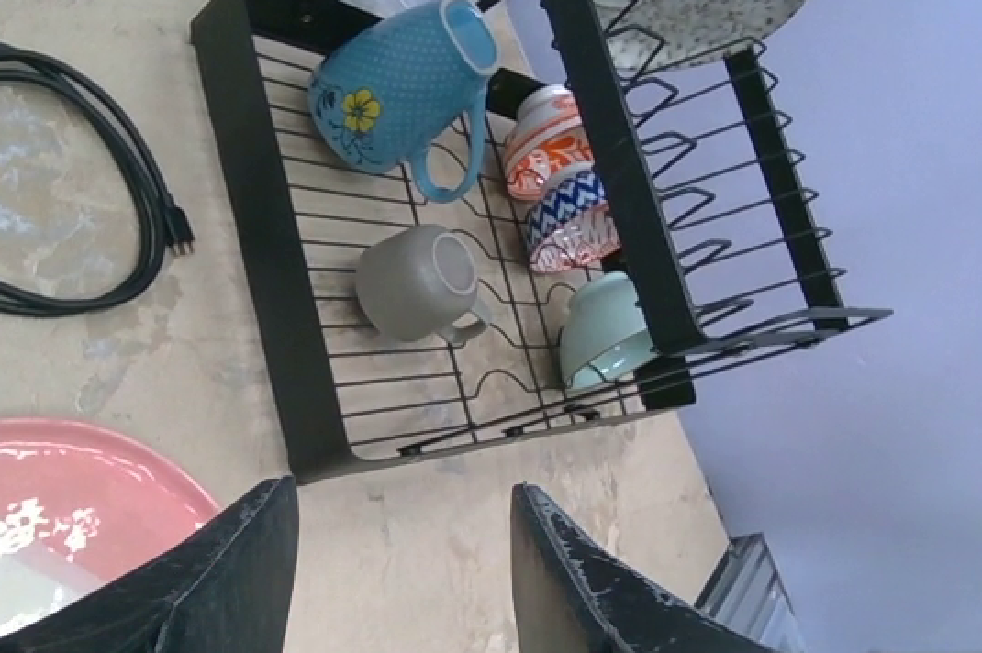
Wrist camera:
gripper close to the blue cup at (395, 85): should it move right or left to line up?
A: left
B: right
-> A
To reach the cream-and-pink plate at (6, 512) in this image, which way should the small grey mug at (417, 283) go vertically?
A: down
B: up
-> A
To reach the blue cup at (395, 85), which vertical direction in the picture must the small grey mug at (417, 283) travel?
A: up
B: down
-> A
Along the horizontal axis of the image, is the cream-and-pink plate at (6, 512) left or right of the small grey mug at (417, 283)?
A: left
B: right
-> A
